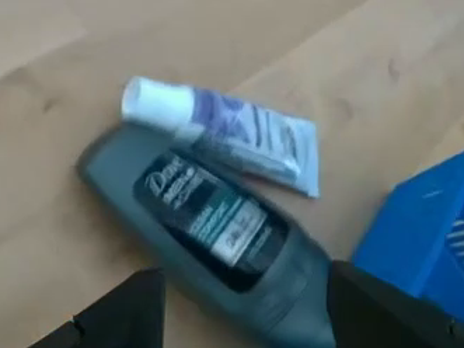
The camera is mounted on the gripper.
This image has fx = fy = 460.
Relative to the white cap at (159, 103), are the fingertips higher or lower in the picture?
Lower.
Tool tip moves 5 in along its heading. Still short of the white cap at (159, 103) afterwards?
No.
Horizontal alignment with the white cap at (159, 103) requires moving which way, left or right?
Left.
